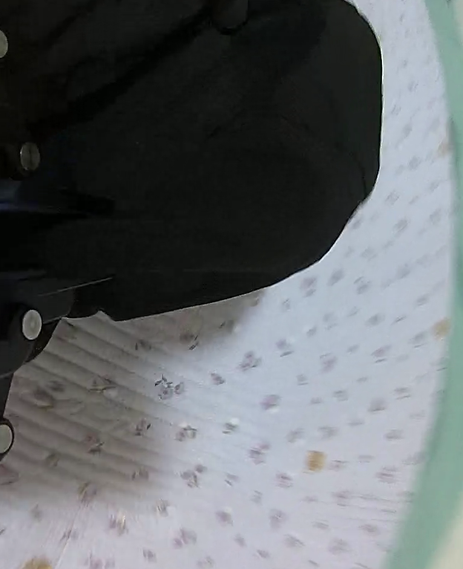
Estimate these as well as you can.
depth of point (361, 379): 33.3cm
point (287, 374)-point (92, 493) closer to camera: point (92, 493)
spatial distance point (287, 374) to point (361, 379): 9.0cm
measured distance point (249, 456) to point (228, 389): 5.7cm
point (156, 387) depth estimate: 23.6cm
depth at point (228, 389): 26.4cm
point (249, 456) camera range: 26.2cm
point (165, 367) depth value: 24.2cm
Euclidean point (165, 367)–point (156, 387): 1.5cm
